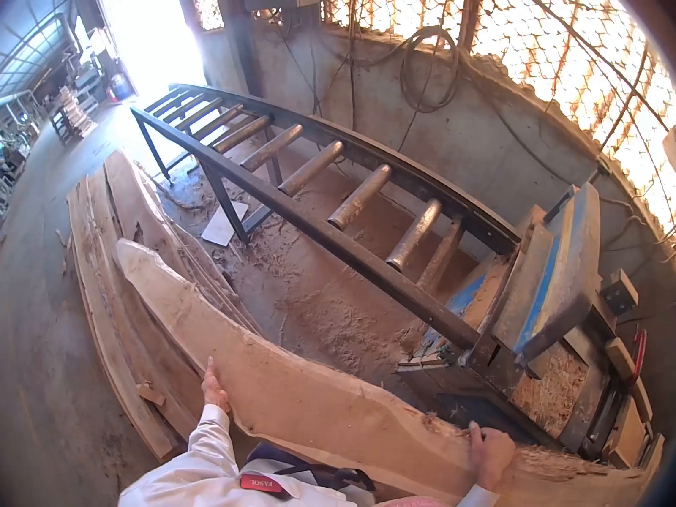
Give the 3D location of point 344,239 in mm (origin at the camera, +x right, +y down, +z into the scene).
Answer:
(18, -38, 718)

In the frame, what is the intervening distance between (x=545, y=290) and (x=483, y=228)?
0.330 m

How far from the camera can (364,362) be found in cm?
141.8

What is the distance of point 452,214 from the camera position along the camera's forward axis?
2.709 ft

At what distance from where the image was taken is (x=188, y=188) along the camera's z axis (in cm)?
219.2

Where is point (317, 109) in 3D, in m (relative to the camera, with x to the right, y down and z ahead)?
(-0.123, -0.966, 1.544)

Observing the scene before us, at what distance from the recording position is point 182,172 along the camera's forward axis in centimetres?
231.2

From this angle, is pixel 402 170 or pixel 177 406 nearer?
pixel 402 170

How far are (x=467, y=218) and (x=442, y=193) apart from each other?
116 millimetres

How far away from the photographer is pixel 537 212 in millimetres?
770

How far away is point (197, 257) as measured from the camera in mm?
1543

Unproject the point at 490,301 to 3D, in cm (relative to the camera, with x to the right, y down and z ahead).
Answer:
(47.0, 13.8, 68.5)

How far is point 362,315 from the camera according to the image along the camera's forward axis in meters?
1.557

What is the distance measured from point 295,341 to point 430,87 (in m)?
1.541

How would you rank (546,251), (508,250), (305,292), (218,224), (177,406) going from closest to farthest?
(546,251) → (508,250) → (177,406) → (305,292) → (218,224)

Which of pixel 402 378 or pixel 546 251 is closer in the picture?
pixel 546 251

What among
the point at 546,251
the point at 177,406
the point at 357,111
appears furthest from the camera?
the point at 357,111

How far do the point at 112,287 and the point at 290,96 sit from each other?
1877mm

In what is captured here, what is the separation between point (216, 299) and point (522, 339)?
137.7 centimetres

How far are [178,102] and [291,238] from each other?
1379 millimetres

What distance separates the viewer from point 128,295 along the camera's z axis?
1303 millimetres

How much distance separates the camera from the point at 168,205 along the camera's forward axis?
1.962 metres

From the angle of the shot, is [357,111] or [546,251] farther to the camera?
[357,111]
